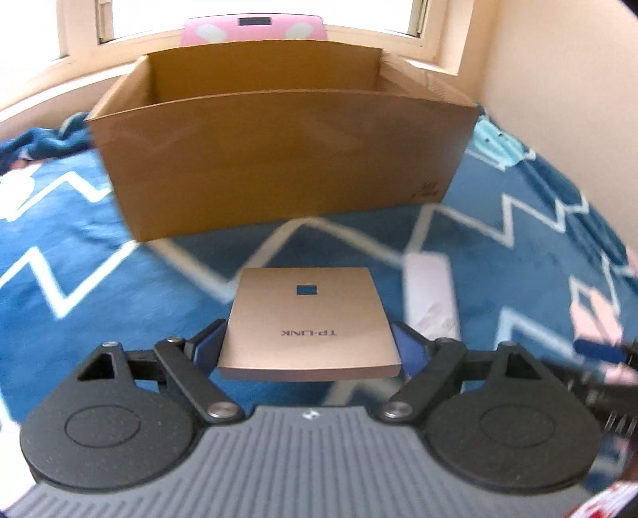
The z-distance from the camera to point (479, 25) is 17.3 inches.
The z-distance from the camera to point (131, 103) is 8.9 inches.
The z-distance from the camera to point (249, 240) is 10.1 inches.
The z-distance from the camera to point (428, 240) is 11.0 inches.
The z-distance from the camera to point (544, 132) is 17.0 inches.
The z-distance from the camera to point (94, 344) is 6.8 inches.
